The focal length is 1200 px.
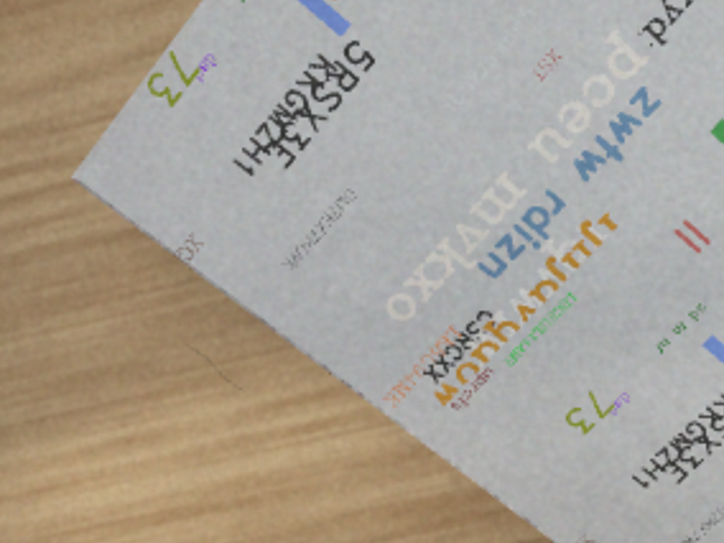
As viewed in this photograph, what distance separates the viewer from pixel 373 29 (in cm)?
12.3

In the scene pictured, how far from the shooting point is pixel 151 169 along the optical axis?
13.2 cm

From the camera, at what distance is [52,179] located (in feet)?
0.516

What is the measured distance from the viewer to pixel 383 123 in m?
0.126

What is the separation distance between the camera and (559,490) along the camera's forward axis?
13.9cm

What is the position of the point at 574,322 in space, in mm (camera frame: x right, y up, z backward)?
(24, -6, -131)

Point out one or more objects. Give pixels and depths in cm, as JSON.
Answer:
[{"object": "box", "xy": [702, 100], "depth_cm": 12.1}]

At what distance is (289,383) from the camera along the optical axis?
0.164 metres

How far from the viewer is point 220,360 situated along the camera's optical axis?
6.44 inches

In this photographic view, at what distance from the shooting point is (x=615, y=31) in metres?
0.119
